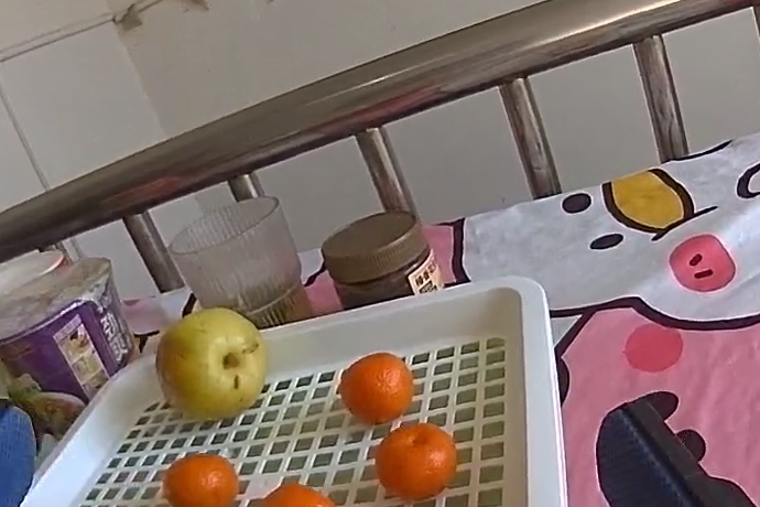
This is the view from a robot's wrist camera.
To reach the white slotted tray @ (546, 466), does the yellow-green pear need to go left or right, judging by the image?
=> right
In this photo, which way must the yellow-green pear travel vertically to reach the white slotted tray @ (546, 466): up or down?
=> down
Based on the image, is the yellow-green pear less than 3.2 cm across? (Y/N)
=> N
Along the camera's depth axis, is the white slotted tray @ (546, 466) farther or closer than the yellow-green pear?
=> closer
